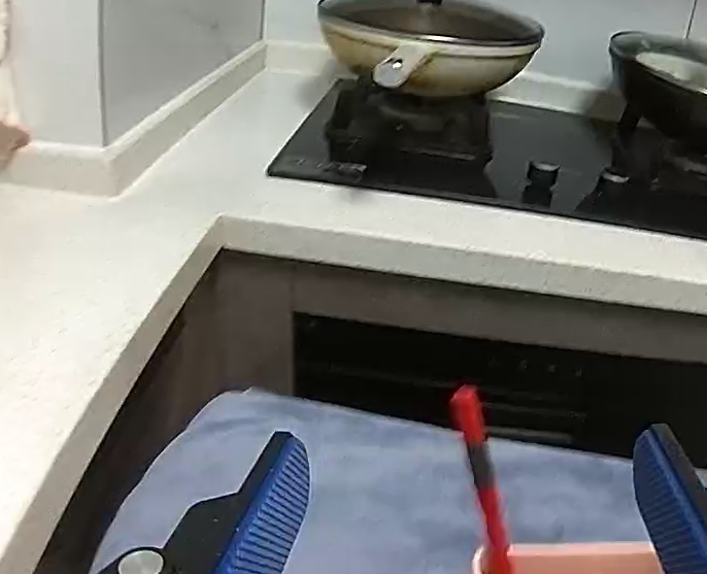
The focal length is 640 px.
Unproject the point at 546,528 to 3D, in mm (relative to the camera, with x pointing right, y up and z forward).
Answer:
(133, -174, 415)

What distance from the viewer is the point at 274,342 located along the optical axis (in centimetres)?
76.8

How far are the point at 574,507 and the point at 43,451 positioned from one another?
0.379 metres

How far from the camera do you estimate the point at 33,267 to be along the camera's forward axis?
1.835 feet

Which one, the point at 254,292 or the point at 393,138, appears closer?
the point at 254,292

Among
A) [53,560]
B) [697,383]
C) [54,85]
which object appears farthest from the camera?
[697,383]

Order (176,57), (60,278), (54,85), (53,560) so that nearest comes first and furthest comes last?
1. (53,560)
2. (60,278)
3. (54,85)
4. (176,57)

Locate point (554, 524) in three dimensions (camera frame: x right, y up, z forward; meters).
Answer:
(0.140, -0.173, 0.418)

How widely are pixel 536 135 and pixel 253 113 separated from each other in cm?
44.1

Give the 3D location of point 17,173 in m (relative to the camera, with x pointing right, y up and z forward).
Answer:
(-0.413, 0.130, 0.683)

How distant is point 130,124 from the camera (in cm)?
70.5

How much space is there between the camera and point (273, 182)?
736 millimetres

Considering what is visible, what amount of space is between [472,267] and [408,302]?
0.088m

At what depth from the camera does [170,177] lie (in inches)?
28.88

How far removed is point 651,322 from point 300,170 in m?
0.451

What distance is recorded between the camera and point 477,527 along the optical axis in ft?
1.359

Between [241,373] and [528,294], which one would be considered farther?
[241,373]

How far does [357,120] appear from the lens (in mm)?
863

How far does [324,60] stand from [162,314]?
2.464 ft

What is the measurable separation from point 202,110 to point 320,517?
0.656 metres

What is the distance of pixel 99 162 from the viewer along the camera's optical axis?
2.159 feet

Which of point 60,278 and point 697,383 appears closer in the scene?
point 60,278

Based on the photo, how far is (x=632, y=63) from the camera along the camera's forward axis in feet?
2.549
